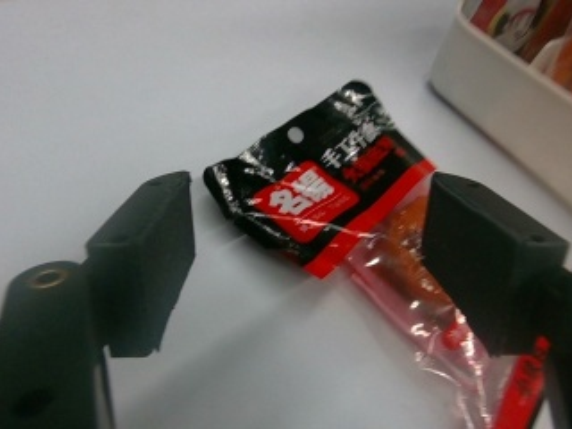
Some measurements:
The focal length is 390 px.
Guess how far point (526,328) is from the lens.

0.078 meters

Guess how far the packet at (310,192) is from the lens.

0.174 meters

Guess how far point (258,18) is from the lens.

0.273 meters

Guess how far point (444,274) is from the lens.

0.098 meters

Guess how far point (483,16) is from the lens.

0.223 meters

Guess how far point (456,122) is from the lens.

0.258 meters

